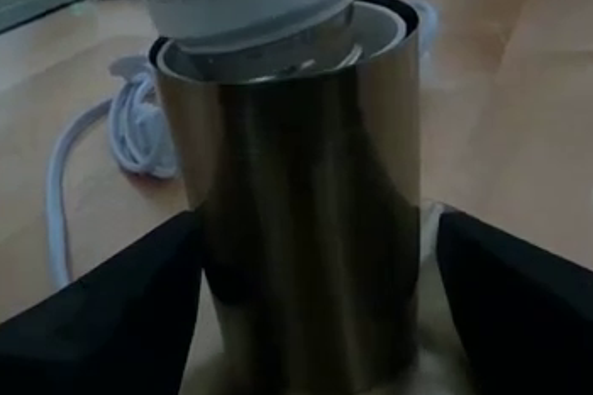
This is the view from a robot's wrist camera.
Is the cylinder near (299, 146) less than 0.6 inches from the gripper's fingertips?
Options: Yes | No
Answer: No
